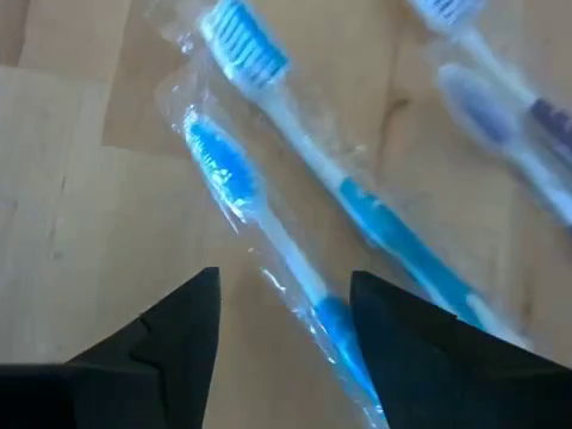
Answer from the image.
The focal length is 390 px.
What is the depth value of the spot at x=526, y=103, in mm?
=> ~134 millimeters
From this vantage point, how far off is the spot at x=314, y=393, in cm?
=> ~11.2 centimeters
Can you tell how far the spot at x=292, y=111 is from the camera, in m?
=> ~0.121 meters
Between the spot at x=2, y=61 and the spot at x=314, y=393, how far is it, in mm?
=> ~137 millimeters
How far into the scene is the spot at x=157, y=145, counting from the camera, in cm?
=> ~11.5 centimeters
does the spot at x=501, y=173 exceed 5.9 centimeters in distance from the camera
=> yes
